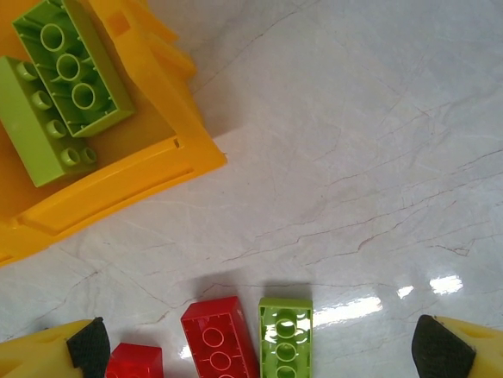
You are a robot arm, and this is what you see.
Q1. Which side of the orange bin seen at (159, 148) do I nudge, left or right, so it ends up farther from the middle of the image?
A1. right

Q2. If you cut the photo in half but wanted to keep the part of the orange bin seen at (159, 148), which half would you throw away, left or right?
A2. right

